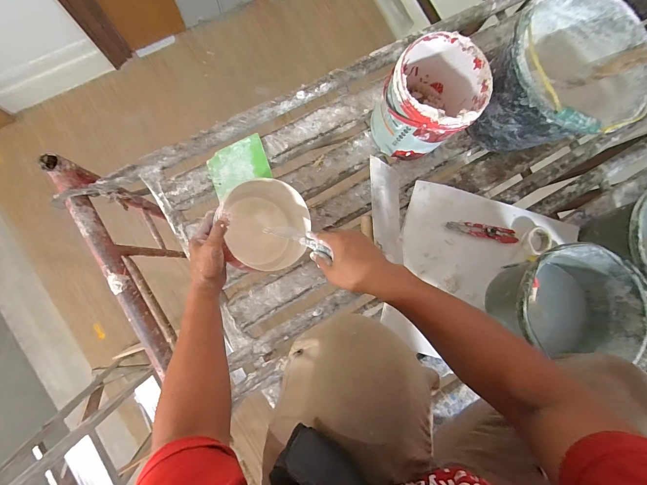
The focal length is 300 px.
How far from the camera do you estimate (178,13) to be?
1.983 metres

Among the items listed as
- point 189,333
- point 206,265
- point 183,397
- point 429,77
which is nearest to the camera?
point 183,397

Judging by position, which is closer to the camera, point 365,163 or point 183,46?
point 365,163

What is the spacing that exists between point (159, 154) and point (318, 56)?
7.360ft

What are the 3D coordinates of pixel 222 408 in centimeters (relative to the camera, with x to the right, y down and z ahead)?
(-14.0, 23.0, 41.5)

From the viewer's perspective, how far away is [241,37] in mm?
2220

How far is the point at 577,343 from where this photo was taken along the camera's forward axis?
0.602m

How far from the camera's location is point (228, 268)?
2.108 ft

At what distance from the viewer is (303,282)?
673 millimetres

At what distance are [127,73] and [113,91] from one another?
161 millimetres

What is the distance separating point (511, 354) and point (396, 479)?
0.174 meters

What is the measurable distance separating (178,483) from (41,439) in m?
1.188

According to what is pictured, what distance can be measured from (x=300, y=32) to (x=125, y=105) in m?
1.404

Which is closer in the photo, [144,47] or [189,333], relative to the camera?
[189,333]

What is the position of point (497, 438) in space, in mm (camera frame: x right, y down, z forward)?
(228, 257, 395)

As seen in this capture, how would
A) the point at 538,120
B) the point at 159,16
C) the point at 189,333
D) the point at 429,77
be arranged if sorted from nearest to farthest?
the point at 189,333 < the point at 538,120 < the point at 429,77 < the point at 159,16

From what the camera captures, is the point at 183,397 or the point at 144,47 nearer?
the point at 183,397

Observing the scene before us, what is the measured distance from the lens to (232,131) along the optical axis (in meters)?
0.671

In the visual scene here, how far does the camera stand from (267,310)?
2.085 feet

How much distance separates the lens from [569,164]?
0.745 meters

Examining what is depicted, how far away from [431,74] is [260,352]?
2.283 ft

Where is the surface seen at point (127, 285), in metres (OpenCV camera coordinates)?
(-0.398, 0.087, 0.611)

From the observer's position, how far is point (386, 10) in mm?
2199
